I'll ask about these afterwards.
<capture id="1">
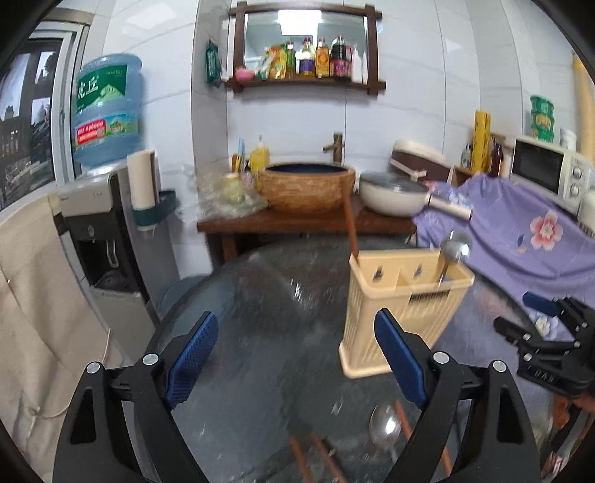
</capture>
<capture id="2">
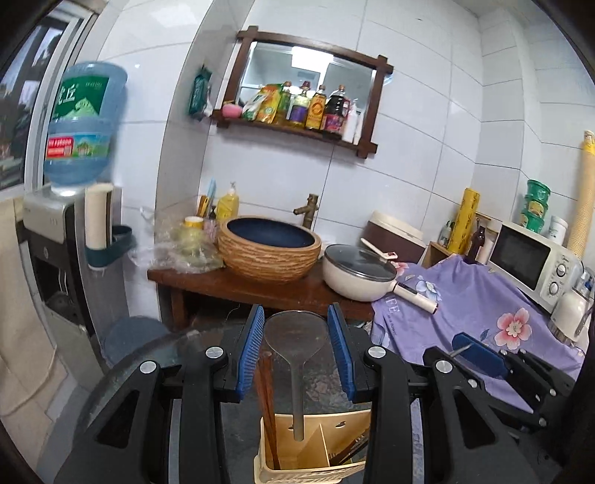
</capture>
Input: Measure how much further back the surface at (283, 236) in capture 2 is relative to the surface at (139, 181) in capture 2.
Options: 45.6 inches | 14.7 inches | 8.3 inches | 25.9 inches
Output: 14.7 inches
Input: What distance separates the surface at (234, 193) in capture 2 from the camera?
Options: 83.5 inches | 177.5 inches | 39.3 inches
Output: 39.3 inches
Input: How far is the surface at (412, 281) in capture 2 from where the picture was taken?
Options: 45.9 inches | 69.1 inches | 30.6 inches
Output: 30.6 inches
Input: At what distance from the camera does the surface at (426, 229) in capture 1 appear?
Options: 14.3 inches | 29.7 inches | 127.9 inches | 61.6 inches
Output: 29.7 inches
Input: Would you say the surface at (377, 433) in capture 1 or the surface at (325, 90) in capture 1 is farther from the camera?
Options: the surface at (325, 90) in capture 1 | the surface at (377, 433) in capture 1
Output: the surface at (325, 90) in capture 1
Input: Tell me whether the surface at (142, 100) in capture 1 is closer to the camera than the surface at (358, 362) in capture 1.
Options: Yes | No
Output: No
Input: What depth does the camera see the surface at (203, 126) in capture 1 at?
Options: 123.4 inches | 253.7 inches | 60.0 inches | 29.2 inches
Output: 29.2 inches
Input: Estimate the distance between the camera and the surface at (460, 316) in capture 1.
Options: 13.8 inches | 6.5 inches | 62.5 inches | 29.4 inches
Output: 13.8 inches
